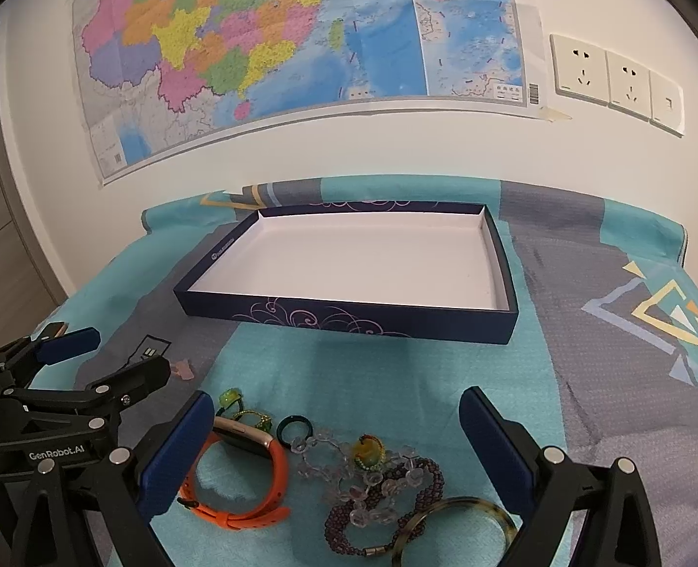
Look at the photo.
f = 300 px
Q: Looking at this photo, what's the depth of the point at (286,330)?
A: Close to 240 mm.
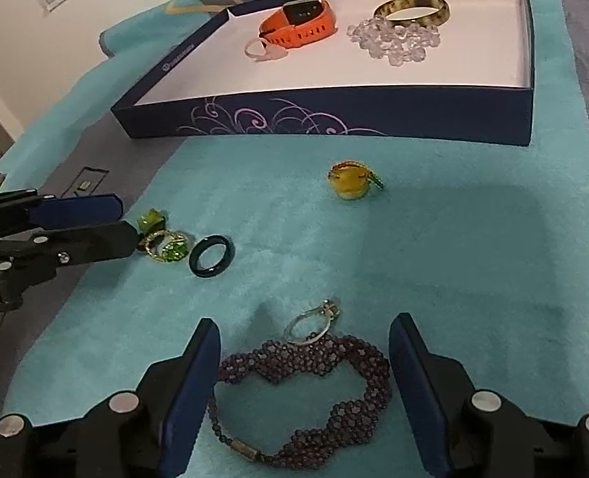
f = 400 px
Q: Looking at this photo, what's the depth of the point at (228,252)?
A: Close to 180 mm.
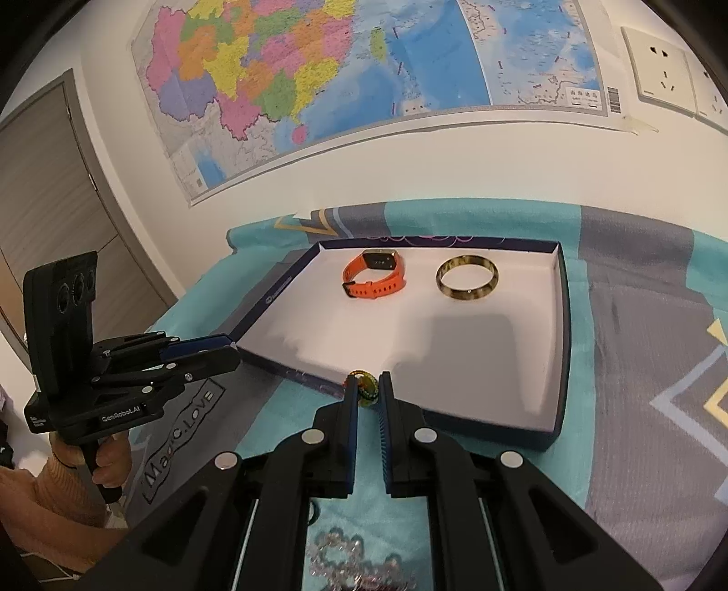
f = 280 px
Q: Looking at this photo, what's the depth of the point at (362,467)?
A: Close to 164 mm.
